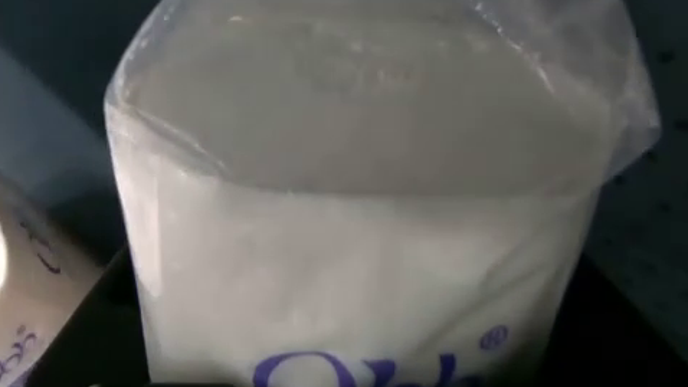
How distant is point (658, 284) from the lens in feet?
1.026

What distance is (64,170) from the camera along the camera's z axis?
356 mm

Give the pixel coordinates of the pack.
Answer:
(361, 196)

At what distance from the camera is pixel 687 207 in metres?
0.268

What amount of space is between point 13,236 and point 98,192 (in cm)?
19.2

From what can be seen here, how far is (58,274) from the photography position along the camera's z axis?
19.0 centimetres

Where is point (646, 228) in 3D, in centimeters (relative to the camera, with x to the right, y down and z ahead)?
(17.6, 2.0, 29.2)

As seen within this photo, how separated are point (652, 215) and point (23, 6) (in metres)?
0.566

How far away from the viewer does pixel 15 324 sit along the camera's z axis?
6.42 inches

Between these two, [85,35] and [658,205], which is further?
[85,35]

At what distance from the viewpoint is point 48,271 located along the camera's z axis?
0.601 feet

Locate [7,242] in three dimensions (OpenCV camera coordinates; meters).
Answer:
(-0.125, 0.018, 0.164)

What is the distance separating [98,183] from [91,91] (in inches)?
3.96

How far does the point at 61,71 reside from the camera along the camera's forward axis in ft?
1.336

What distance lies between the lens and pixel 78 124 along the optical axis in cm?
38.0
